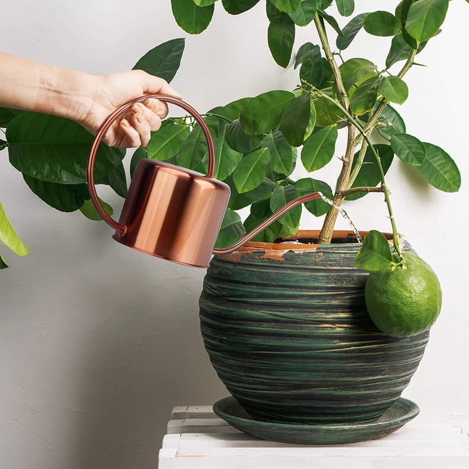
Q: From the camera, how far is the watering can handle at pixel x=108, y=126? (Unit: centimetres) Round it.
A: About 90 cm
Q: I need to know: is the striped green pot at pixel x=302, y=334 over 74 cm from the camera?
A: Yes
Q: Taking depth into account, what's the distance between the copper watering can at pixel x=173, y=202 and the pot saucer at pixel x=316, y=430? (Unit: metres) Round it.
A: About 0.34 m
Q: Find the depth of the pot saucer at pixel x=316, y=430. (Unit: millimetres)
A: About 1054 mm
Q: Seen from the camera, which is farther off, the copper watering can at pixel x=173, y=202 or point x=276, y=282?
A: Point x=276, y=282
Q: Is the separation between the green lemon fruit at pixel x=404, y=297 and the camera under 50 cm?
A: No
